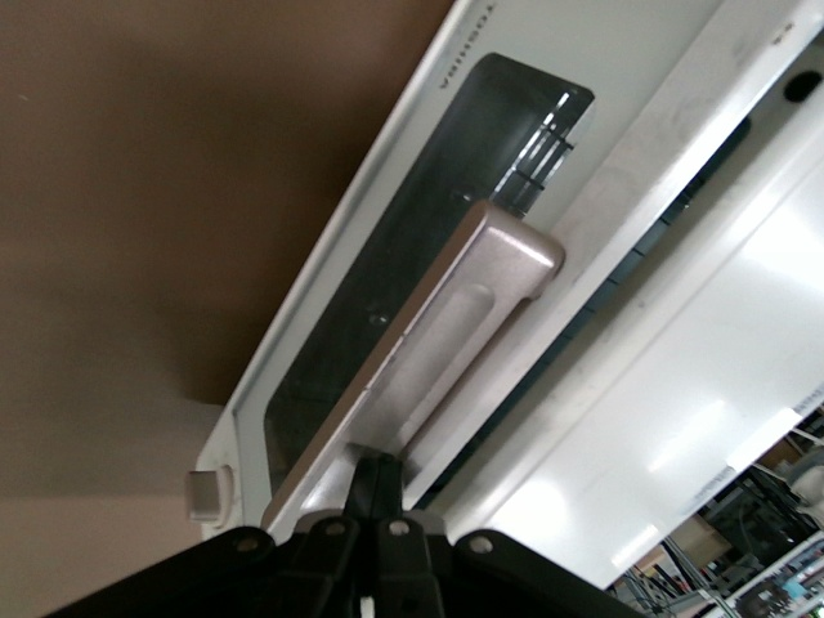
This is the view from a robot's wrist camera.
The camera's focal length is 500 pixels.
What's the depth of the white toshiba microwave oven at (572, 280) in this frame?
The estimated depth of the white toshiba microwave oven at (572, 280) from the camera is 0.132 m.
